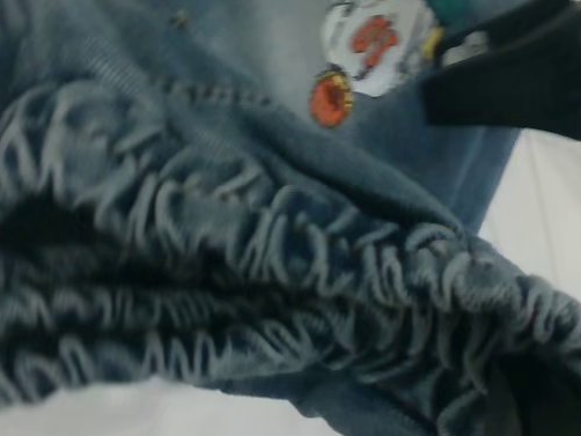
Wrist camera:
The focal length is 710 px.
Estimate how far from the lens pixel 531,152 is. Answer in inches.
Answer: Close to 19.7 inches.
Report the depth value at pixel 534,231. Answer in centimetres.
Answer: 49.3 centimetres from the camera.
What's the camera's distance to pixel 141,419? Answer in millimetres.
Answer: Roughly 341 millimetres.
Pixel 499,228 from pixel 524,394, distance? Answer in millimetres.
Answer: Somewhere around 379 millimetres.
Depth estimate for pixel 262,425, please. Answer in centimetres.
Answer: It's 37.4 centimetres away.
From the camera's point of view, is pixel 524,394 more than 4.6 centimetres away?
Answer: yes
